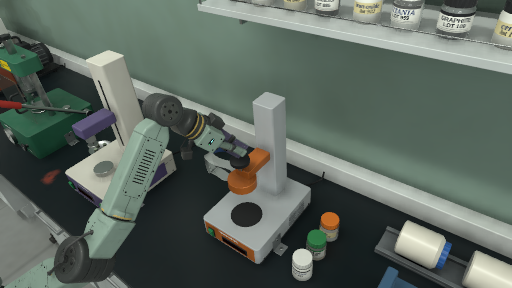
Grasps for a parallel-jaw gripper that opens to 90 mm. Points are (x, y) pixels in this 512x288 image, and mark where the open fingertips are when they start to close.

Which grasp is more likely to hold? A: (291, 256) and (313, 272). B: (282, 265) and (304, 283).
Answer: A

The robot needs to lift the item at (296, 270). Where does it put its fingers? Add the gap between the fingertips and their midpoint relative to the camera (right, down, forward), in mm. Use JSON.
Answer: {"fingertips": [[288, 263], [316, 265]], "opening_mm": 77, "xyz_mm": [130, 336, 994]}

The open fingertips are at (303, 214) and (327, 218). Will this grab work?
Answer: No

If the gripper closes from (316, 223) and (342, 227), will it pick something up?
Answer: Yes

